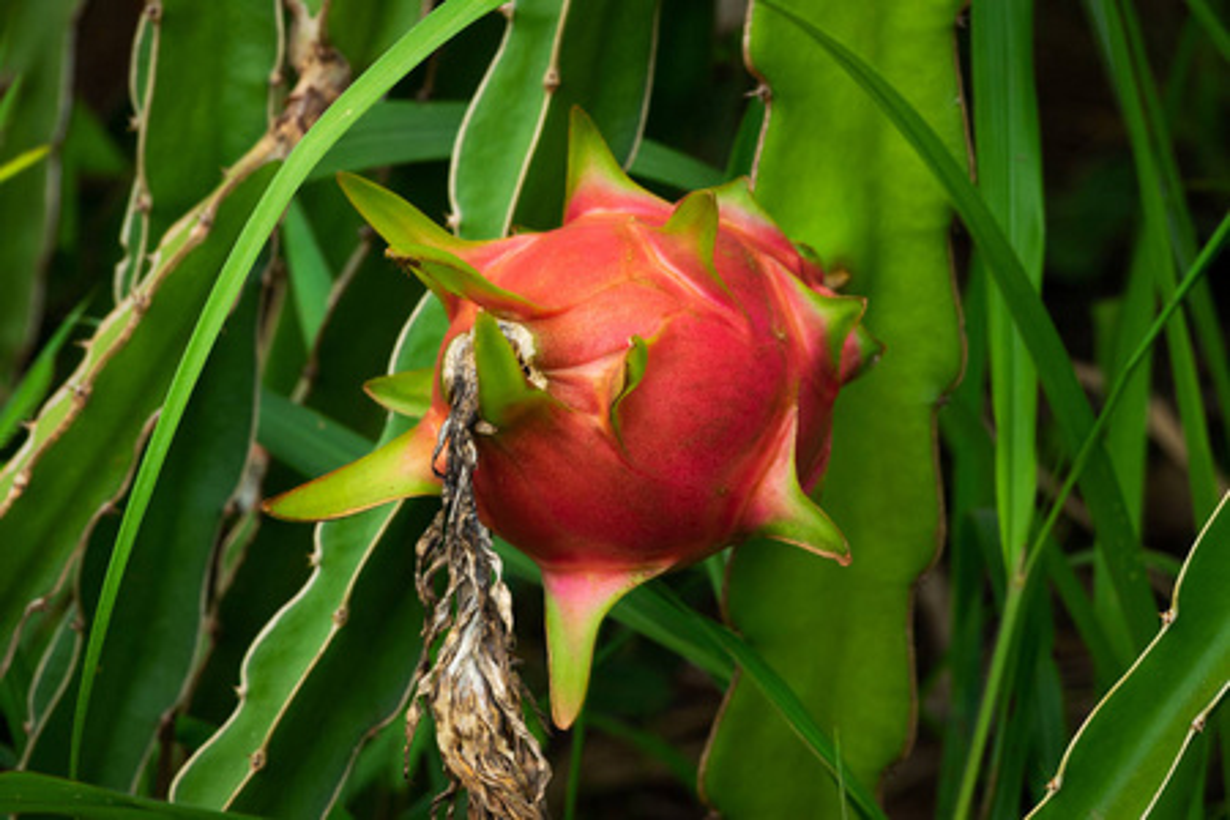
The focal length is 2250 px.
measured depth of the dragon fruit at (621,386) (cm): 48
